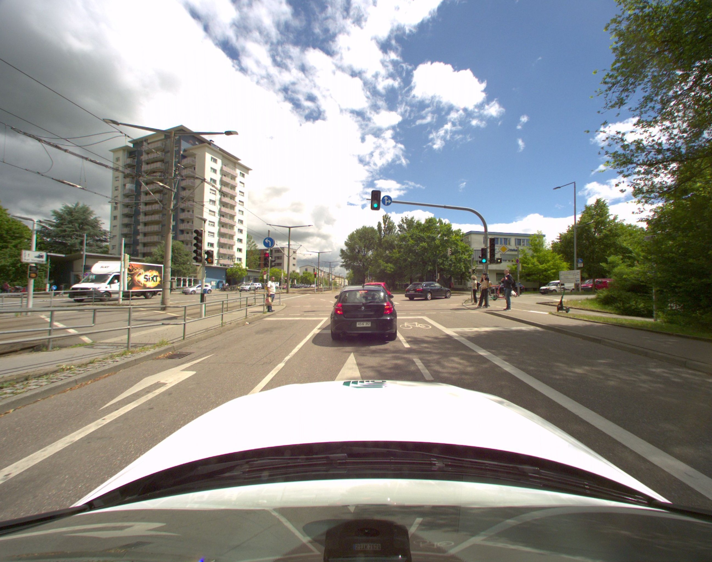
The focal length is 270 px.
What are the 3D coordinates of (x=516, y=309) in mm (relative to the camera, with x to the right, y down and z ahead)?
(7461, 1435, 12791)

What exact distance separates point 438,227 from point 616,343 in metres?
38.8

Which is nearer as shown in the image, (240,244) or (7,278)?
(7,278)

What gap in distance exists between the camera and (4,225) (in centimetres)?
4067

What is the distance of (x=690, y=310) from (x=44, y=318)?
22213 millimetres

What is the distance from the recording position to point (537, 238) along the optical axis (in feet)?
149

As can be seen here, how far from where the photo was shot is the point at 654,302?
7.92m

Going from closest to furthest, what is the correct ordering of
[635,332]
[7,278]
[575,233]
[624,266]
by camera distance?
[635,332] < [624,266] < [575,233] < [7,278]

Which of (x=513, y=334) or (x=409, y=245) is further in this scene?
(x=409, y=245)

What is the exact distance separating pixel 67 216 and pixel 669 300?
88.4 meters

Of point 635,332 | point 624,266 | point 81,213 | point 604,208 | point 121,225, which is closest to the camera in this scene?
point 635,332

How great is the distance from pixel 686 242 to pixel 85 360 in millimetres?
14054

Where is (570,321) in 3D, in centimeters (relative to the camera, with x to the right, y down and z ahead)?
(686, 136, 873)

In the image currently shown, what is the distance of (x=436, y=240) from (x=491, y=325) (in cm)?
3840

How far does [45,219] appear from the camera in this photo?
5652cm

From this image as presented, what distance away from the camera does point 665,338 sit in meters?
6.06

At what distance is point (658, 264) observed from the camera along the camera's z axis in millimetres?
7648

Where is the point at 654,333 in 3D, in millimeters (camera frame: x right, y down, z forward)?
(7234, 1324, 6564)

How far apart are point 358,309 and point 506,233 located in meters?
49.8

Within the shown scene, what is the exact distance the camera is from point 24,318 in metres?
10.7

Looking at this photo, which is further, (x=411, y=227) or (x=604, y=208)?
(x=411, y=227)

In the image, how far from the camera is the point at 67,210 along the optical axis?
58558 millimetres

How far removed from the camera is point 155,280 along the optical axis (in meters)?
24.6
